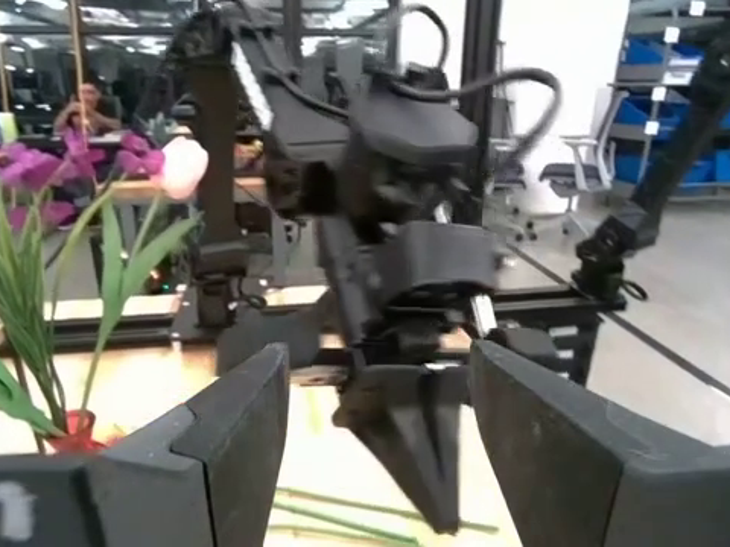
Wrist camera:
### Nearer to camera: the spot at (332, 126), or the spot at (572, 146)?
the spot at (332, 126)

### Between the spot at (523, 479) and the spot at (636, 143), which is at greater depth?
the spot at (636, 143)

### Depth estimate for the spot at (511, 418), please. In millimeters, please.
about 87mm

